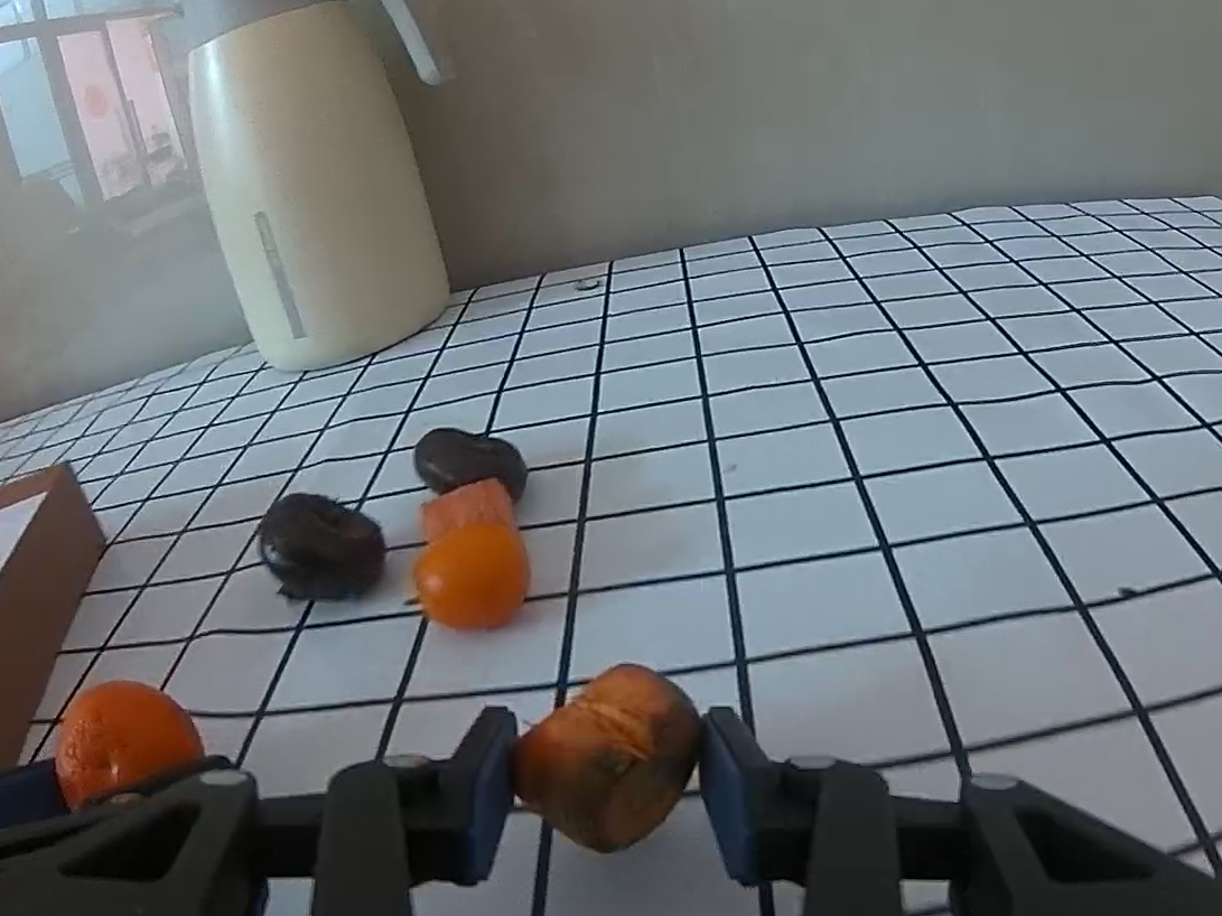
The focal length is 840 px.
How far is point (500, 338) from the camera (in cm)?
45.5
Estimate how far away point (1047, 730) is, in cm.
16.9
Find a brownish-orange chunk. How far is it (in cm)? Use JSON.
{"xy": [608, 755], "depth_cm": 13.0}
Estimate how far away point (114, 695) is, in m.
0.182
